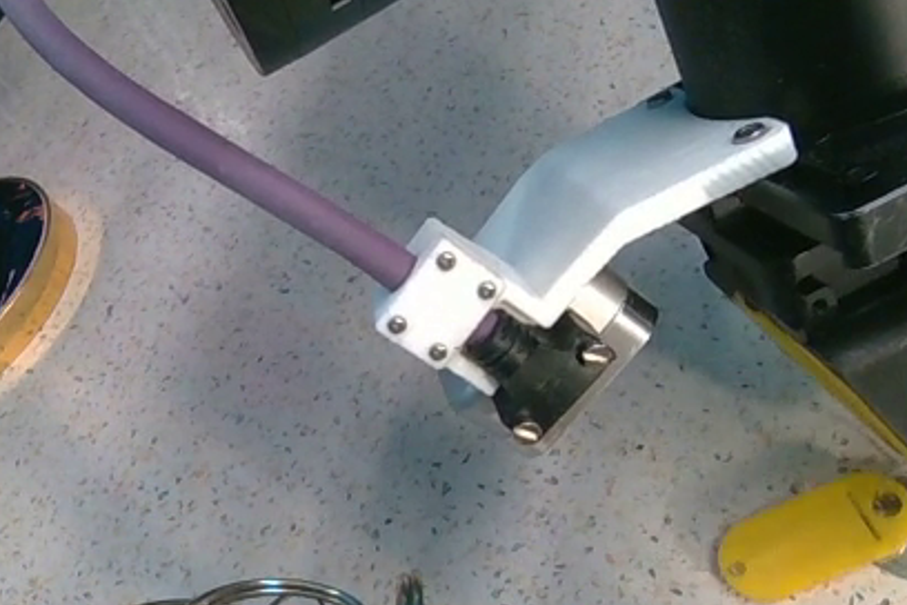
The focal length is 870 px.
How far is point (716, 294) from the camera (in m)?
0.274
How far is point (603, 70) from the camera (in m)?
0.356
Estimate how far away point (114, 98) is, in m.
0.137
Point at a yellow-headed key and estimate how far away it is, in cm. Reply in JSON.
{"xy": [850, 523], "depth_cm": 21.1}
